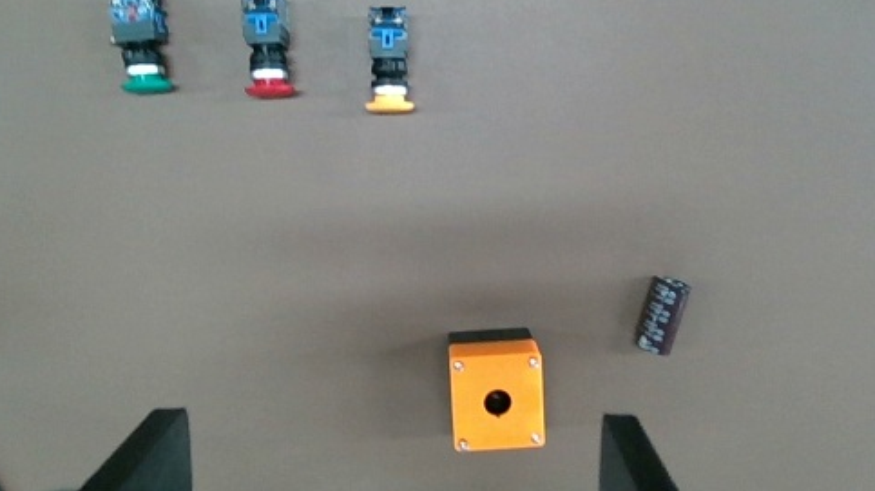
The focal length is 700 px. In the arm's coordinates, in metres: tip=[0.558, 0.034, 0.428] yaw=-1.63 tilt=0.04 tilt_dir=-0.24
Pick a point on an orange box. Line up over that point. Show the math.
Orange box: pixel (493, 365)
Spot straight below the gripper: (427, 207)
Offset right in the picture ≈ 0.050 m
Offset up in the picture ≈ -0.117 m
Picture right, in the arm's axes = (cos(yaw), sin(yaw)) = (cos(-1.63), sin(-1.63)) = (-0.059, -0.998)
Picture up, in the arm's axes = (-sin(yaw), cos(yaw)) = (0.998, -0.059)
Move = offset right × picture right + offset up × picture up = 0.050 × (-0.059, -0.998) + (-0.117) × (0.998, -0.059) = (-0.120, -0.043) m
Target = tip + move = (0.558, 0.034) + (-0.120, -0.043) = (0.438, -0.009) m
Length of the move = √((-0.120)² + (-0.043)²) = 0.127 m
Lined up before moving (within 0.02 m)? 0.127 ≥ 0.02, so no
